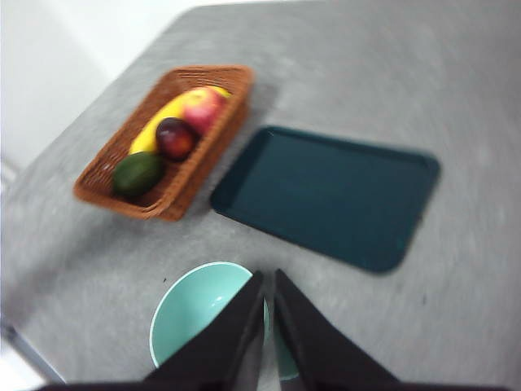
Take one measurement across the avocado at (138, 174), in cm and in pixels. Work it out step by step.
Physical span ≈ 6.5 cm
Edge pixels: (138, 152), (138, 196)
Span in the image = 196 - 152 = 44 px
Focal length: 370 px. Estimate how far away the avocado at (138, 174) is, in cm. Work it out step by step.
Distance from the camera = focal length * physical span / span in the image = 370 * 6.5 / 44 = 54.7 cm
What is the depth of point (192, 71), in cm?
63.5
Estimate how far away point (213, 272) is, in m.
0.38
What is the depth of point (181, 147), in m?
0.54
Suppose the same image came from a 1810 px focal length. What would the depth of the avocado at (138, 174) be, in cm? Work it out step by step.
Distance from the camera = focal length * physical span / span in the image = 1810 * 6.5 / 44 = 267.4 cm
